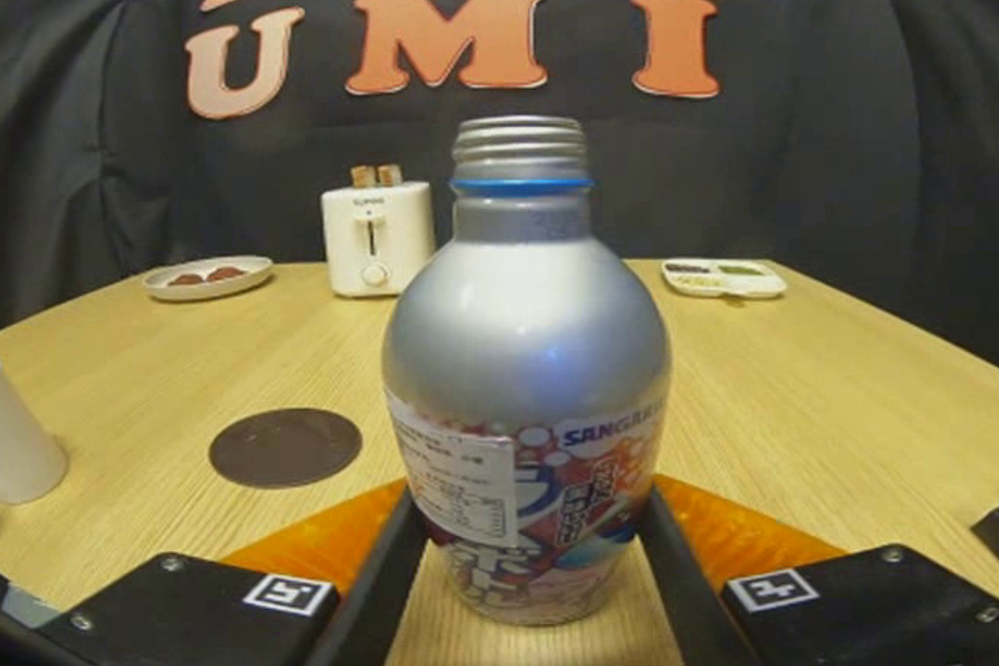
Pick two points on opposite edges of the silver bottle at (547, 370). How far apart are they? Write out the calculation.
True size ≈ 6.3 cm
Edges: (383, 370), (669, 370)
Size in the image = 669 − 383 = 286 px
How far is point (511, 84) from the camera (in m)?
0.840
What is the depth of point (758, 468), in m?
0.246
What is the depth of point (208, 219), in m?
0.958
